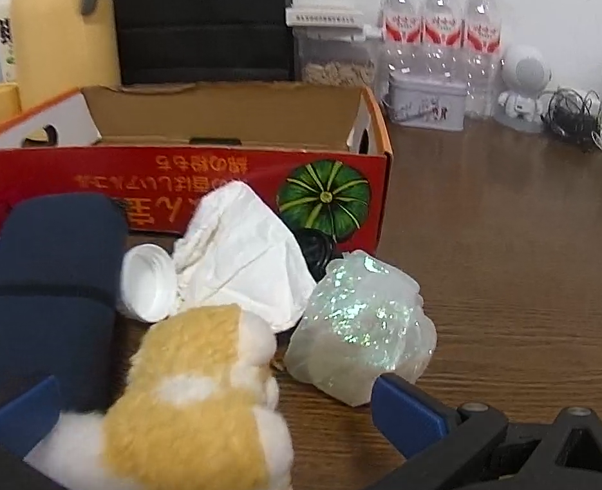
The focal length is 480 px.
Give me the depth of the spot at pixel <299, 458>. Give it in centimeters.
Roughly 18.3 centimeters.
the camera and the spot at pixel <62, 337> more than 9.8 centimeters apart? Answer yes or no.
Yes.
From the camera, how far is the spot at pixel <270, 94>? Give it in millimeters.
Approximately 493 millimeters.
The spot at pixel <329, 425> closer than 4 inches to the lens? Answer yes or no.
No.
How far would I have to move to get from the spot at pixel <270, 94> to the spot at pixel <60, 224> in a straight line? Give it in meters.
That's roughly 0.322 meters.
